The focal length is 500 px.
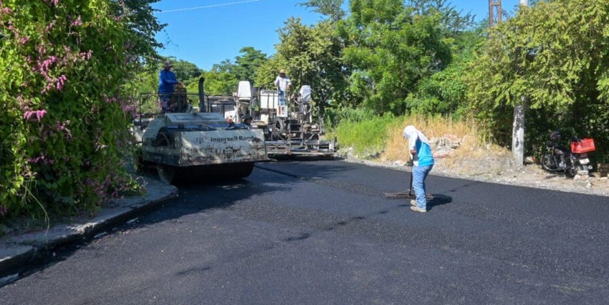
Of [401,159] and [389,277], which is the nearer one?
[389,277]

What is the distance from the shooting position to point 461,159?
42.9ft

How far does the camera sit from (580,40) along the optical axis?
9.68 m

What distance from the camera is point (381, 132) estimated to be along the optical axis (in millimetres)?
17083

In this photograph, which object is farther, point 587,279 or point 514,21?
point 514,21

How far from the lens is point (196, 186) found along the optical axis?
9.94 meters

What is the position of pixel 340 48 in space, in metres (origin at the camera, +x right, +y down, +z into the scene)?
(1.83, -5.25, 25.11)

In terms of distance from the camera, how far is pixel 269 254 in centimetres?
521

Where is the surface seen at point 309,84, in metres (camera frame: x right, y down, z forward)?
(0.27, -3.30, 24.23)

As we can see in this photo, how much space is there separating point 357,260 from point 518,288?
150 centimetres

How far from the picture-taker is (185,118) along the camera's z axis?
10.4m

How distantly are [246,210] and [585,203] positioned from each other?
5440mm

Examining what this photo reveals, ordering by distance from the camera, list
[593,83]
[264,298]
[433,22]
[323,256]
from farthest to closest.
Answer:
[433,22] > [593,83] > [323,256] > [264,298]

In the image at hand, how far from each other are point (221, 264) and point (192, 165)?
4490mm

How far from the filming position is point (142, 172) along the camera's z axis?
36.1 ft

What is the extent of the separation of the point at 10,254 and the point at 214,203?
3.55 metres

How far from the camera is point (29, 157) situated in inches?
220

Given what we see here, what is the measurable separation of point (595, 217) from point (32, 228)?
23.8 ft

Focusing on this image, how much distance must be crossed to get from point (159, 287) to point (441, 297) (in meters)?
2.36

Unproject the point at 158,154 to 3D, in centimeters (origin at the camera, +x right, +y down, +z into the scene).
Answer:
(-285, 4, 984)

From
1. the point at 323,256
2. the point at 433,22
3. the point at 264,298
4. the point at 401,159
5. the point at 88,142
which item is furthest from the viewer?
the point at 433,22

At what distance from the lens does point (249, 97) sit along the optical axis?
15.1 metres

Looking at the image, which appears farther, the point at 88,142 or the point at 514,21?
the point at 514,21
